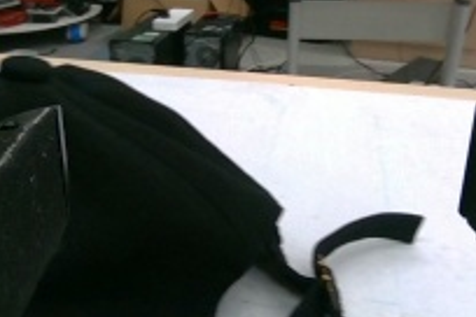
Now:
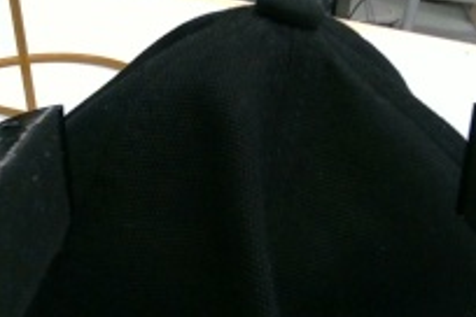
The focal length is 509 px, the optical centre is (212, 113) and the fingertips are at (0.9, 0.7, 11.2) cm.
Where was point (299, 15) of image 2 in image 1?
[22, 72]
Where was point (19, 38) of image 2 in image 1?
out of view
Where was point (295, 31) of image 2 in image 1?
[25, 84]
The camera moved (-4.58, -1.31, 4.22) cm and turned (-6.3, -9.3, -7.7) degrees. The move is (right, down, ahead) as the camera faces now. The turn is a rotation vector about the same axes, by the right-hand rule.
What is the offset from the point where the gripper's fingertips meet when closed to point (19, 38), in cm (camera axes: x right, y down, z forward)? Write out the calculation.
In image 1: out of view, so can't triangulate
Depth ~ 25.8 cm
Right of the camera = (x - centre x) * depth / focal length = (19 - 212) * 25.8 / 509 = -9.8 cm
Down from the camera = (y - centre y) * depth / focal length = (38 - 113) * 25.8 / 509 = -3.8 cm
Offset = (right, down, depth) - fingertips = (-9.8, -3.8, 25.8) - (0.9, 0.7, 11.2) = (-10.7, -4.5, 14.6) cm
Between the fingers? no
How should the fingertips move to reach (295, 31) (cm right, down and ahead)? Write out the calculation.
In image 1: (25, 84)
Lens distortion: small
With the camera's turn undone = (25, 84) rotated by (6.3, 9.3, 7.7) degrees = (121, 11)
Shift in x = 121 - 295 = -174 px
Pixels from centre = 121 - 212 = -91 px
Depth = (focal length * move right - pixels from centre * move ahead) / shift = (509 * (-4.58) - (-91) * 4.22) / (-174) = (-2331.22 - (-384.02)) / (-174) = -1947.2 / (-174) = 11.2 cm
Right of the camera = (x - centre x) * depth / focal length = (295 - 212) * 11.2 / 509 = 1.8 cm
Down from the camera = (y - centre y) * depth / focal length = (31 - 113) * 11.2 / 509 = -1.8 cm
Offset = (right, down, depth) - fingertips = (1.8, -1.8, 11.2) - (0.9, 0.7, 11.2) = (0.9, -2.5, 0.0) cm
Between the fingers? no
